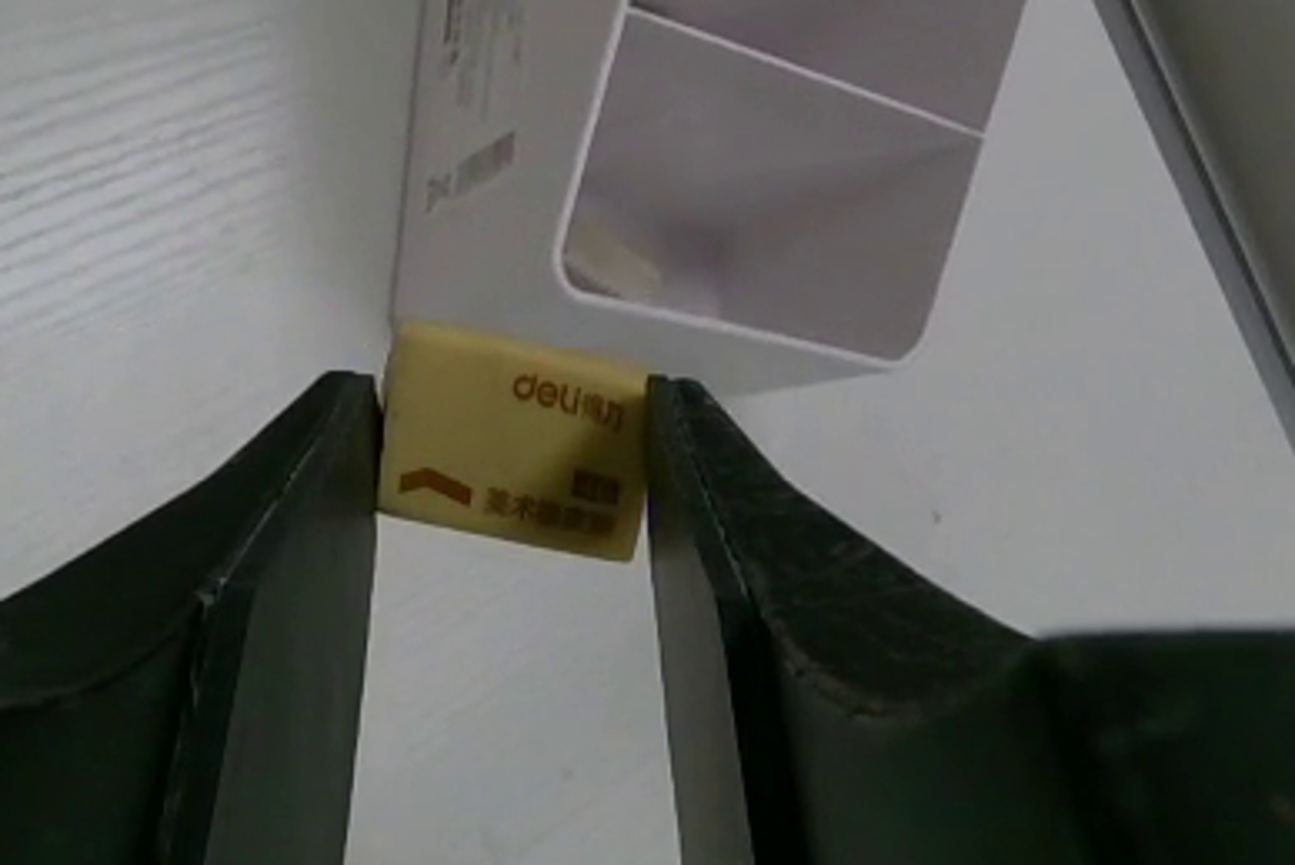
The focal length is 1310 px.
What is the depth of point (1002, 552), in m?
0.38
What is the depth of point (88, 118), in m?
0.27
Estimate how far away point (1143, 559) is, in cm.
41.4
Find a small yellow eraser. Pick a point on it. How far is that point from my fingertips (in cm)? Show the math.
Where the fingertips would meet: pixel (511, 402), depth ≈ 14.9 cm
Small yellow eraser: pixel (512, 439), depth ≈ 15.1 cm
Forward = object depth - fingertip depth = 15.1 - 14.9 = 0.2 cm
Right of the fingertips ≈ 0.0 cm
Down from the fingertips ≈ 0.5 cm
Total distance = sqrt(forward^2 + right^2 + down^2) = sqrt(0.2^2 + 0.0^2 + 0.5^2) = 0.5 cm
